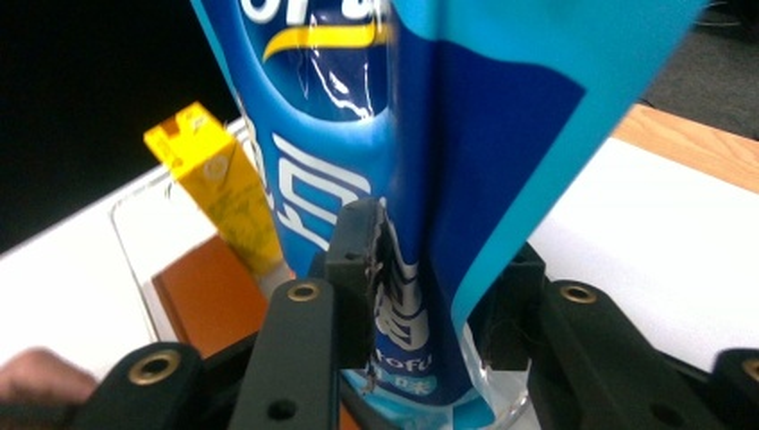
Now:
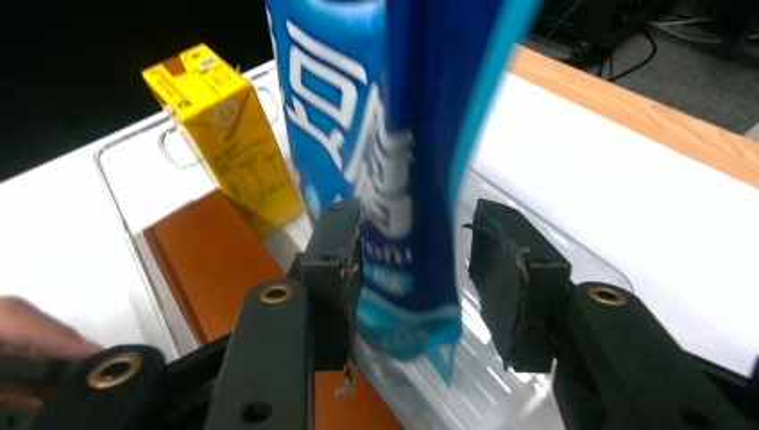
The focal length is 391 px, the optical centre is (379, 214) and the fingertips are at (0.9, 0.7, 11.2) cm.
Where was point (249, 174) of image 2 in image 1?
[244, 218]
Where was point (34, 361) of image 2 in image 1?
[56, 406]
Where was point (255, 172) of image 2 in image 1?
[249, 216]
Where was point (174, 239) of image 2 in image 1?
[178, 284]
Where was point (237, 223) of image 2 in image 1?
[234, 266]
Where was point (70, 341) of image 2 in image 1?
[86, 385]
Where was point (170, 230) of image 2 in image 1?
[175, 276]
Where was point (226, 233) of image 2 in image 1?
[224, 276]
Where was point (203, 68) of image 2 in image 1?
[195, 128]
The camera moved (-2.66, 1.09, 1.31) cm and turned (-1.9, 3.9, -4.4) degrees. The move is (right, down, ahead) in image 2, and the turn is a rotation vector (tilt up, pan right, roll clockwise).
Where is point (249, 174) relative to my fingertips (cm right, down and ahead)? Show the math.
Match in image 1: (244, 218)
Lens distortion: small
Without the rotation = (244, 218) rotated by (1.9, -3.9, 4.4) degrees = (214, 193)
Parallax in x = 214 - 249 = -35 px
Pixels from centre = 214 - 379 = -165 px
Depth = (focal length · move right - pixels from centre · move ahead) / parallax = (391 · (-2.66) - (-165) · 1.31) / (-35) = (-1040.06 - (-216.15)) / (-35) = -823.91 / (-35) = 23.5 cm
Right of the camera = (x - centre x) · depth / focal length = (249 - 379) · 23.5 / 391 = -7.8 cm
Down from the camera = (y - centre y) · depth / focal length = (174 - 214) · 23.5 / 391 = -2.4 cm
From the fingertips = (right, down, depth) - fingertips = (-7.8, -2.4, 23.5) - (0.9, 0.7, 11.2) = (-8.7, -3.1, 12.3) cm
Between the fingers? no
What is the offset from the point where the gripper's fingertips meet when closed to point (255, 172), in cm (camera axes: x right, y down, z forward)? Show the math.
Match in image 1: (249, 216)
Lens distortion: small
Without the rotation = (249, 216) rotated by (1.9, -3.9, 4.4) degrees = (219, 192)
Parallax in x = 219 - 255 = -36 px
Pixels from centre = 219 - 379 = -160 px
Depth = (focal length · move right - pixels from centre · move ahead) / parallax = (391 · (-2.66) - (-160) · 1.31) / (-36) = (-1040.06 - (-209.6)) / (-36) = -830.46 / (-36) = 23.1 cm
Right of the camera = (x - centre x) · depth / focal length = (255 - 379) · 23.1 / 391 = -7.3 cm
Down from the camera = (y - centre y) · depth / focal length = (172 - 214) · 23.1 / 391 = -2.5 cm
From the fingertips = (right, down, depth) - fingertips = (-7.3, -2.5, 23.1) - (0.9, 0.7, 11.2) = (-8.2, -3.2, 11.9) cm
Between the fingers? no
